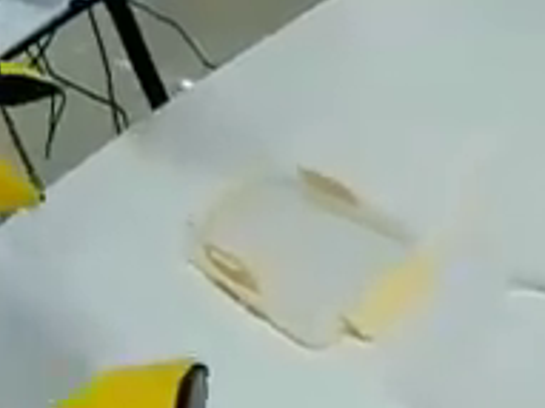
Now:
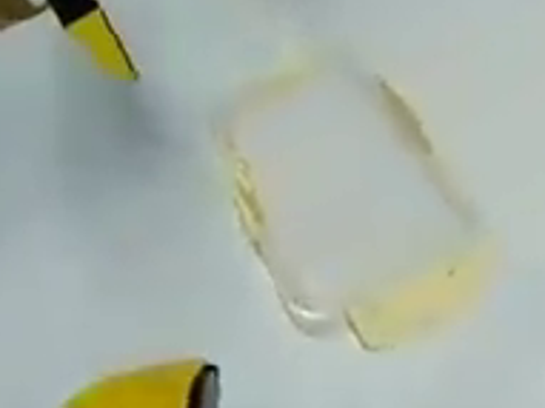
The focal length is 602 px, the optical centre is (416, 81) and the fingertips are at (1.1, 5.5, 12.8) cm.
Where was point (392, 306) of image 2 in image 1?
[369, 308]
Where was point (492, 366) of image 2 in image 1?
[458, 314]
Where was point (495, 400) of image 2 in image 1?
[470, 333]
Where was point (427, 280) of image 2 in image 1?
[387, 284]
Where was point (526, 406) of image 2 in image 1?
[494, 327]
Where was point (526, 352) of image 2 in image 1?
[478, 296]
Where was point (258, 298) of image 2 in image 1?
[269, 341]
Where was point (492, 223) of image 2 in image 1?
[422, 232]
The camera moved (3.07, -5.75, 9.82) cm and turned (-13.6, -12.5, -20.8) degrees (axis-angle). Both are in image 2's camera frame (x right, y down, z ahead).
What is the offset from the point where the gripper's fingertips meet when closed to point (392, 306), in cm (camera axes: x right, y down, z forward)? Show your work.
Same point in image 1: (369, 308)
Lens distortion: large, but it mostly cancels out here
Corrected for the turn = (369, 308) rotated by (13.6, 12.5, 20.8) degrees = (449, 151)
Shift in y = 151 − 306 = -155 px
Pixels from centre = 151 − 81 = 70 px
Depth = (focal length × move down − pixels from centre × move ahead) / shift = (602 × (-5.75) − 70 × 9.82) / (-155) = (-3461.5 − 687.4) / (-155) = -4148.9 / (-155) = 26.8 cm
Right of the camera ≈ -1.1 cm
Down from the camera ≈ 10.5 cm
Offset = (right, down, depth) − fingertips = (-1.1, 10.5, 26.8) − (1.1, 5.5, 12.8) = (-2.2, 5.0, 14.0) cm
Between the fingers? no
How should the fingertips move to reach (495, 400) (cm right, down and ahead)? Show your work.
Same point in image 1: (470, 333)
Lens distortion: too large to triangulate
Depth ≈ 23.0 cm
Right of the camera ≈ 3.4 cm
Down from the camera ≈ 13.7 cm
Offset = (right, down, depth) − fingertips = (3.4, 13.7, 23.0) − (1.1, 5.5, 12.8) = (2.3, 8.2, 10.2) cm
Between the fingers? no
